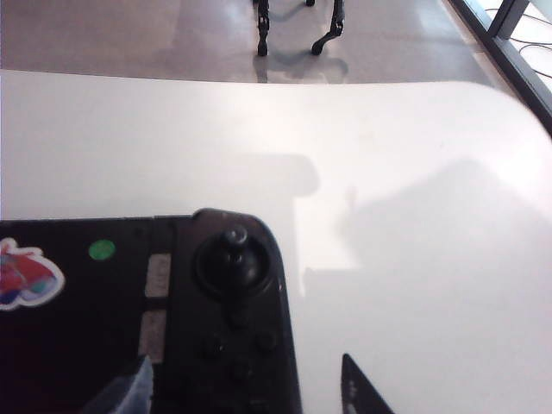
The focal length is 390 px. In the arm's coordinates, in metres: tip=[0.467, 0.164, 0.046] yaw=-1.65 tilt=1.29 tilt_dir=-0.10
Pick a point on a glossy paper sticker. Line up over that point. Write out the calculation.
Glossy paper sticker: at (31, 279)
Spot straight below the gripper: (243, 406)
Offset right in the image ≈ -0.086 m
Offset up in the image ≈ 0.043 m
Image right, in the arm's axes = (cos(yaw), sin(yaw)) = (cos(-1.65), sin(-1.65)) = (-0.079, -0.997)
Image up, in the arm's axes = (-sin(yaw), cos(yaw)) = (0.997, -0.079)
Move = offset right · image right + offset up · image up = -0.086 · (-0.079, -0.997) + 0.043 · (0.997, -0.079) = (0.050, 0.082) m
Goal = tip + move = (0.467, 0.164) + (0.050, 0.082) = (0.517, 0.246) m
Distance to move = √(0.050² + 0.082²) = 0.096 m
Lined up before the move (within 0.02 m)? 0.096 ≥ 0.02, so no
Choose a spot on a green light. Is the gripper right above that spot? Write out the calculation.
Green light: at (102, 249)
Spot straight below the gripper: (243, 406)
Offset right in the image ≈ -0.064 m
Offset up in the image ≈ 0.059 m
Image right, in the arm's axes = (cos(yaw), sin(yaw)) = (cos(-1.65), sin(-1.65)) = (-0.079, -0.997)
Image up, in the arm's axes = (-sin(yaw), cos(yaw)) = (0.997, -0.079)
Move = offset right · image right + offset up · image up = -0.064 · (-0.079, -0.997) + 0.059 · (0.997, -0.079) = (0.064, 0.059) m
Goal = tip + move = (0.467, 0.164) + (0.064, 0.059) = (0.531, 0.223) m
Distance to move = √(0.064² + 0.059²) = 0.087 m
Lined up (within 0.02 m)? 0.087 ≥ 0.02, so no
